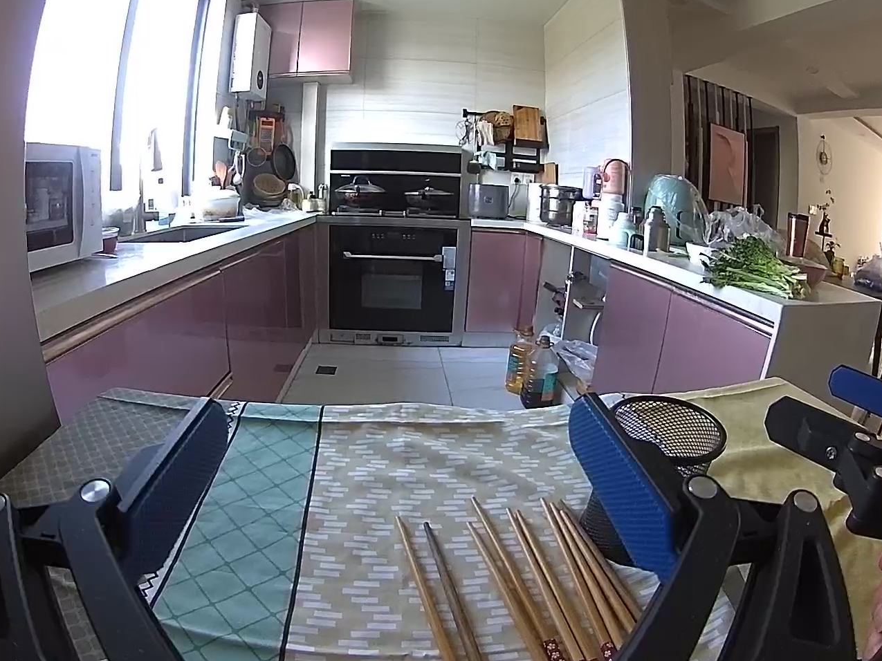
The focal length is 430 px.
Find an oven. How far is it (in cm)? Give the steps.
Location: (395, 273)
Edges: (327, 278), (466, 283)
Span in pixels = sqrt((466 - 327)^2 + (283 - 278)^2) = 139 px
True span ≈ 83.5 cm
Distance = focal length * true span / span in pixels = 430 * 83.5 / 139 = 258.3 cm
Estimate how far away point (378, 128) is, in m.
2.888
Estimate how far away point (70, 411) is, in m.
0.457
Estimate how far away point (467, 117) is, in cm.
285.2
